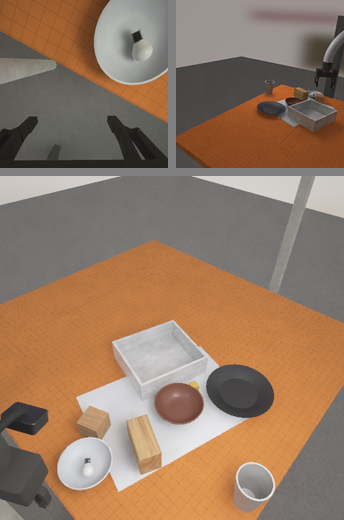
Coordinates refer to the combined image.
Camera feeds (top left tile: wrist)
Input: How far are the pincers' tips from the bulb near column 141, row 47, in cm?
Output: approx. 12.5 cm
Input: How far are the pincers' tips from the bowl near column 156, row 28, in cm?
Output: approx. 16.3 cm
